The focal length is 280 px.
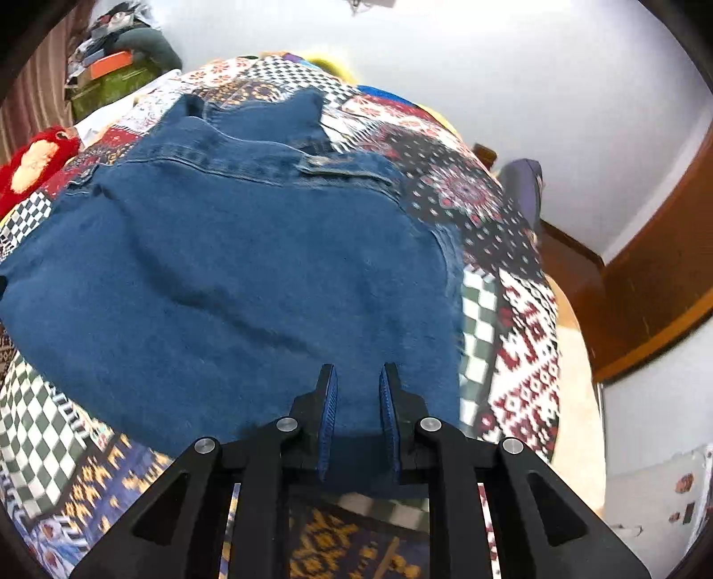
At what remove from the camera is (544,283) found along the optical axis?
0.236 m

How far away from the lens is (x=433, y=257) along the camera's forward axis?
184mm

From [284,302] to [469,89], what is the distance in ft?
4.442

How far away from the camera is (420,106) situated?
494mm

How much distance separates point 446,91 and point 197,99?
3.940 feet

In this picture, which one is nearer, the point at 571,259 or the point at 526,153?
the point at 526,153

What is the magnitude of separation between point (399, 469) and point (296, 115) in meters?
0.267

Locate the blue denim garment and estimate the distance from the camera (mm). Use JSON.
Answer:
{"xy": [232, 267], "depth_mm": 138}

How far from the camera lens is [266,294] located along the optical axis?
5.47 inches

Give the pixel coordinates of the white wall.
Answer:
(511, 67)

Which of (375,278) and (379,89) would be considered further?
(379,89)

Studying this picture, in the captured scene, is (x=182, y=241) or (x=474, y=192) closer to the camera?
(x=182, y=241)

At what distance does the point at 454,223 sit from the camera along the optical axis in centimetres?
25.3

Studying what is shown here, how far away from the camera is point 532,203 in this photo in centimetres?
107.8

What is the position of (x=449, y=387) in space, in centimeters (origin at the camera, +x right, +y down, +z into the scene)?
(5.2, 5.1, 14.9)

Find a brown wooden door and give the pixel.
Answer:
[660, 276]

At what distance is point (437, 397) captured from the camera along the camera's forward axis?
144 mm

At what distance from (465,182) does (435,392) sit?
0.266 meters

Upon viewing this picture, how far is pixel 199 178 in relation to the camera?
0.164 meters

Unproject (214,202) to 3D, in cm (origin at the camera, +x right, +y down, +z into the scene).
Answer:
(-10.0, -6.7, 16.1)
